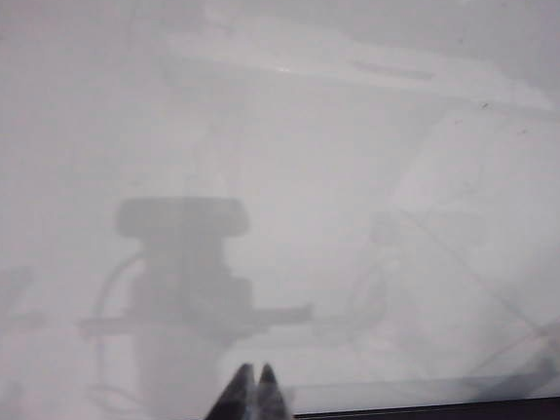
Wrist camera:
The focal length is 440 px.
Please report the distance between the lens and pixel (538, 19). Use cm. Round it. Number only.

21

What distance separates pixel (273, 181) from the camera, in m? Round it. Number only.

0.23

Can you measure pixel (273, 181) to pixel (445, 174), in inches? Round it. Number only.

4

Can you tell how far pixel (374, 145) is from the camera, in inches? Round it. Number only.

9

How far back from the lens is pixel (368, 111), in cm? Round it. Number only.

22

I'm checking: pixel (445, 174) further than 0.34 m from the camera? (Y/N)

N.

